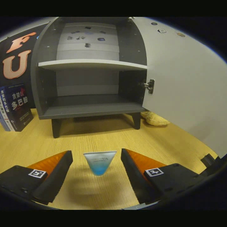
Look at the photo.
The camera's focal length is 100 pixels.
Input: How much distance separates the camera from the surface at (171, 107)? Roughly is fine.
Output: approximately 314mm
Input: What's farther from the viewpoint: the surface at (139, 74) or the surface at (99, 117)?
Output: the surface at (99, 117)
Input: Relative to the camera, is the surface at (38, 64) farther off than the surface at (105, 53)?
Output: no
Input: between the surface at (153, 64) and the surface at (144, 64) which is further from camera
Output: the surface at (144, 64)
